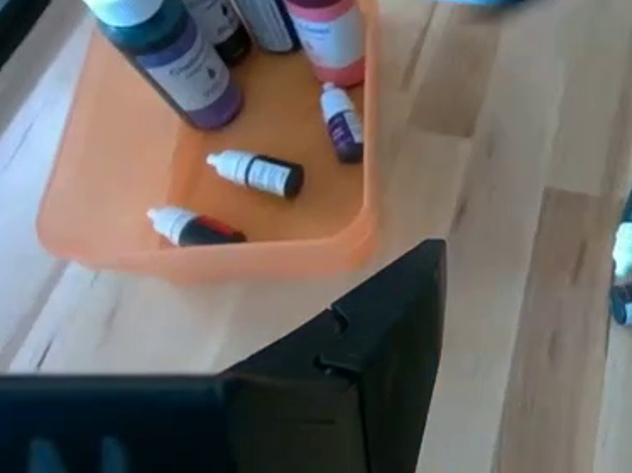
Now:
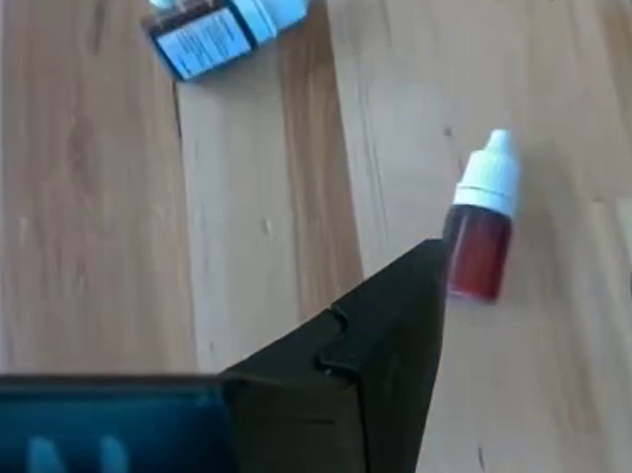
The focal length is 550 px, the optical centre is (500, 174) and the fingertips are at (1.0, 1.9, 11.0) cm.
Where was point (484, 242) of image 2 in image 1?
out of view
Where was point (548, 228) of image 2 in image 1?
out of view
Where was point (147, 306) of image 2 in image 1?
[569, 450]
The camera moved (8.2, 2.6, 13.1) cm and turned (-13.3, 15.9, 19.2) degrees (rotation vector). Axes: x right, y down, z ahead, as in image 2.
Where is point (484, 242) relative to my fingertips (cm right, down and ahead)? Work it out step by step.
In image 1: out of view, so can't triangulate
Depth by eye ~ 14.9 cm
Right of the camera = (x - centre x) * depth / focal length = (484 - 500) * 14.9 / 550 = -0.4 cm
Down from the camera = (y - centre y) * depth / focal length = (242 - 174) * 14.9 / 550 = 1.8 cm
Offset = (right, down, depth) - fingertips = (-0.4, 1.8, 14.9) - (1.0, 1.9, 11.0) = (-1.4, -0.1, 3.9) cm
Between the fingers? no
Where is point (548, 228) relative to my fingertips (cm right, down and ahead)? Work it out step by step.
In image 1: out of view, so can't triangulate
Depth by eye ~ 17.0 cm
Right of the camera = (x - centre x) * depth / focal length = (548 - 500) * 17.0 / 550 = 1.5 cm
Down from the camera = (y - centre y) * depth / focal length = (228 - 174) * 17.0 / 550 = 1.7 cm
Offset = (right, down, depth) - fingertips = (1.5, 1.7, 17.0) - (1.0, 1.9, 11.0) = (0.5, -0.2, 6.0) cm
Between the fingers? no
